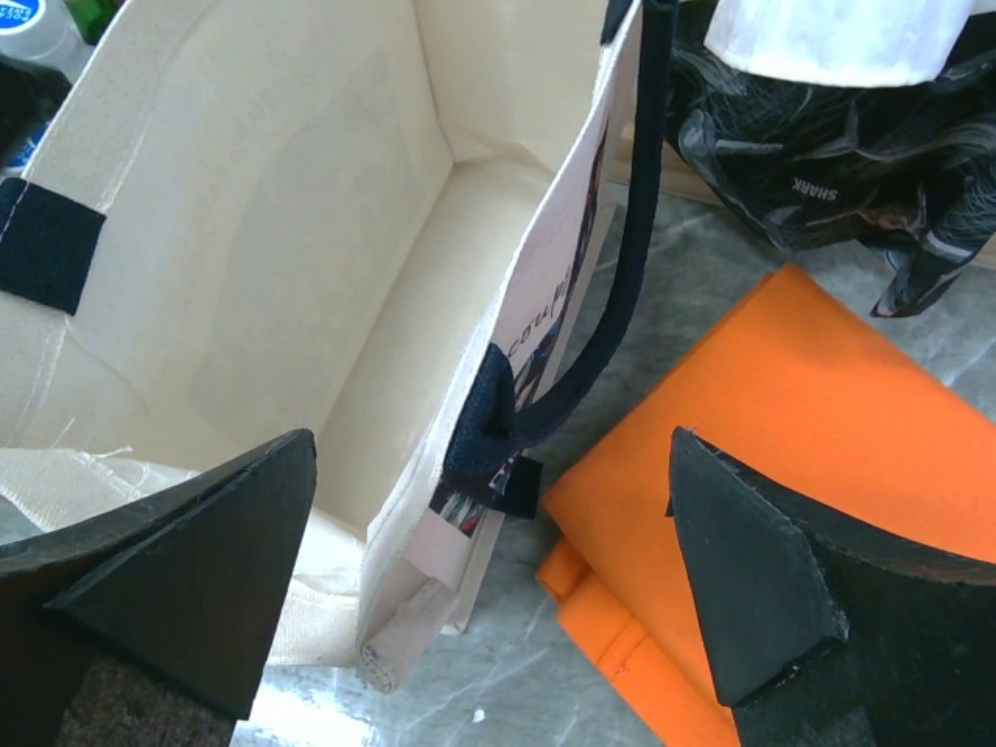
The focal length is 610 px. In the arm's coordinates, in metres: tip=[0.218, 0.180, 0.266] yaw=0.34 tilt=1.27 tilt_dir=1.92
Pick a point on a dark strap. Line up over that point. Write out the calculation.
Dark strap: at (50, 232)
Where the gripper would land: (493, 468)
Error right in the image: about -0.144 m
Error up in the image: about 0.074 m
Image right, in the arm's axes = (cos(yaw), sin(yaw)) = (cos(0.34), sin(0.34)) = (0.943, 0.333)
Image up, in the arm's axes = (-sin(yaw), cos(yaw)) = (-0.333, 0.943)
Move = error right * image right + error up * image up = -0.144 * (0.943, 0.333) + 0.074 * (-0.333, 0.943) = (-0.160, 0.022) m
Target = tip + move = (0.218, 0.180) + (-0.160, 0.022) = (0.058, 0.202) m
Distance to move = sqrt((-0.160)^2 + 0.022^2) = 0.162 m
Already lined up (within 0.02 m)? 0.162 >= 0.02, so no
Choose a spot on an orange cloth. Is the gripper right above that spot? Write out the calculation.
Orange cloth: at (794, 385)
Where the gripper would land: (493, 468)
Error right in the image: about 0.179 m
Error up in the image: about 0.100 m
Image right, in the arm's axes = (cos(yaw), sin(yaw)) = (cos(0.34), sin(0.34)) = (0.943, 0.333)
Image up, in the arm's axes = (-sin(yaw), cos(yaw)) = (-0.333, 0.943)
Move = error right * image right + error up * image up = 0.179 * (0.943, 0.333) + 0.100 * (-0.333, 0.943) = (0.135, 0.154) m
Target = tip + move = (0.218, 0.180) + (0.135, 0.154) = (0.353, 0.334) m
Distance to move = sqrt(0.135^2 + 0.154^2) = 0.205 m
Lined up (within 0.02 m)? 0.205 >= 0.02, so no
